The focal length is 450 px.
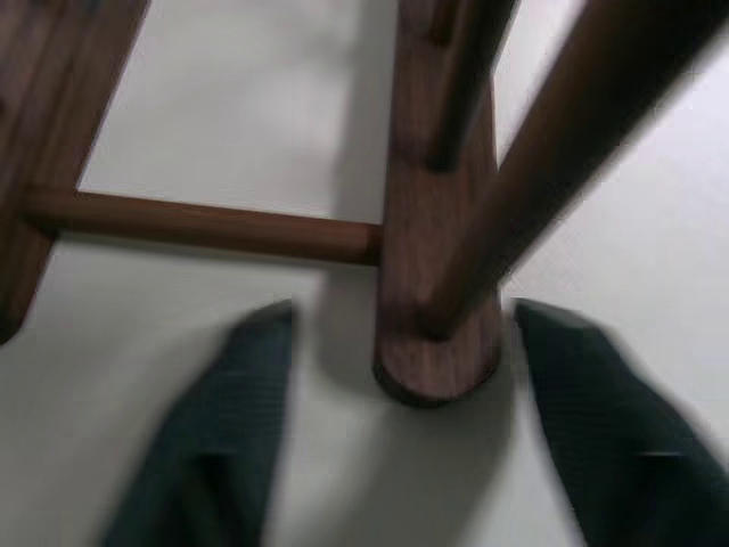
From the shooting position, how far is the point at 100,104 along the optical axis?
129 mm

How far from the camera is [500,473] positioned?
0.332 ft

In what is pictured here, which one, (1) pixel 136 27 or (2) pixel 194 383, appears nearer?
(2) pixel 194 383

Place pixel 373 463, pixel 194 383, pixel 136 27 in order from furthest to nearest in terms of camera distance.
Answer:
1. pixel 136 27
2. pixel 373 463
3. pixel 194 383

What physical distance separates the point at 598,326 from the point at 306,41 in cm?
12.9

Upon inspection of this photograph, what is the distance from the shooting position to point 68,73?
0.12 m

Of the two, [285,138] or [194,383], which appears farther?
[285,138]

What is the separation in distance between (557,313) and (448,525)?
51mm

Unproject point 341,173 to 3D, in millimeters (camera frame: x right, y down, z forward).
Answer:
(-7, -30, 131)

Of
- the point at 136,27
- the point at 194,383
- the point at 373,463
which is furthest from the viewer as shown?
the point at 136,27

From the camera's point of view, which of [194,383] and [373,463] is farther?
[373,463]

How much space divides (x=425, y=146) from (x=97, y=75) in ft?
0.32

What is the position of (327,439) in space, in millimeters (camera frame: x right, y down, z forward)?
(-8, 37, 103)

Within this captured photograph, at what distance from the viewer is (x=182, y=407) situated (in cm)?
6.7

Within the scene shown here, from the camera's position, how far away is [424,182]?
110mm

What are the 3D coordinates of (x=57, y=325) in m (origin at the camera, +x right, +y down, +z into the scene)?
(-0.075, 0.012, 0.109)

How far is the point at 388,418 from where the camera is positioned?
105 mm

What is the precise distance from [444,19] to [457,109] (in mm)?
46

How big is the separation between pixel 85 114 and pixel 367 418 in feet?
0.37

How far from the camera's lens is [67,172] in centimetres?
11.9

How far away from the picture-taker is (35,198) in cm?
10.8

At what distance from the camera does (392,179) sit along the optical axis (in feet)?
0.36

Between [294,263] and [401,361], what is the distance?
4.1 centimetres
